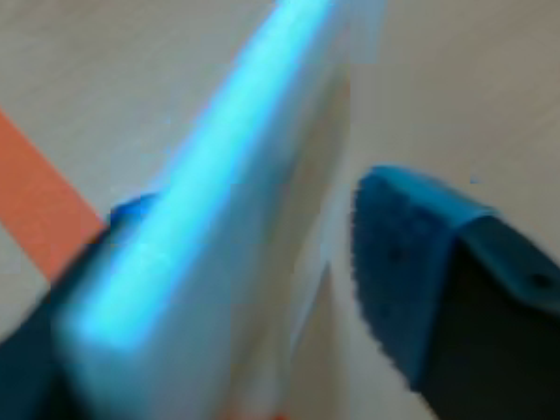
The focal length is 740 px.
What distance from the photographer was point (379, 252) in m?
0.139

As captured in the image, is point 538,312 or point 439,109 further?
point 439,109

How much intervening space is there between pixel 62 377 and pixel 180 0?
0.180 meters

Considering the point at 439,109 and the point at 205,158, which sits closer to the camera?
the point at 205,158

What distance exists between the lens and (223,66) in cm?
22.4

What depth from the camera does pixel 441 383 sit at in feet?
0.410

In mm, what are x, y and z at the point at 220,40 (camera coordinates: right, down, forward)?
(-19, -54, 231)

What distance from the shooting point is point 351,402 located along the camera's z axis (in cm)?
16.2

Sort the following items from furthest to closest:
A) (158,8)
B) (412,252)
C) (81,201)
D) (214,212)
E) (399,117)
(158,8), (399,117), (81,201), (412,252), (214,212)

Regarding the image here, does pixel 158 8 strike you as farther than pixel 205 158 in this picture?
Yes

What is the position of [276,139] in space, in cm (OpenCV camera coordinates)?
(-0.1, -0.9, 9.8)

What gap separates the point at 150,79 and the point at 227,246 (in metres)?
0.137

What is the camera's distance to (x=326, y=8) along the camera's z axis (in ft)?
0.356

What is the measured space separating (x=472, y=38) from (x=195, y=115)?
9.5 cm

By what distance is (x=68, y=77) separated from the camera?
0.711 ft

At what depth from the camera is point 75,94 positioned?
213 mm

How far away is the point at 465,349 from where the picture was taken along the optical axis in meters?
0.116

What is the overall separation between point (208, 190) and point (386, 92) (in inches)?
5.69

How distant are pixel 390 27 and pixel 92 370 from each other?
188mm

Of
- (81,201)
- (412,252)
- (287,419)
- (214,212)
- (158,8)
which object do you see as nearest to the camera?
(214,212)

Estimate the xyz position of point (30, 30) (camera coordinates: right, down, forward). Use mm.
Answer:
(-80, -57, 229)

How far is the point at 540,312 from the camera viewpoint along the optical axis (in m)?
0.097

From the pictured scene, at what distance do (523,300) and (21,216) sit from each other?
131mm
